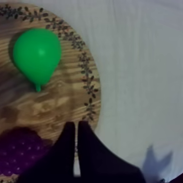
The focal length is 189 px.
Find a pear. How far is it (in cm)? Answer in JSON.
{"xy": [37, 52], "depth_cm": 24.0}
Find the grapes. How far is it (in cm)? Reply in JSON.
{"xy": [10, 150], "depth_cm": 26.6}
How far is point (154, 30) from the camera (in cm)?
39.1
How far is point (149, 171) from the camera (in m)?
0.443
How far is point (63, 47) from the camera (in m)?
0.304
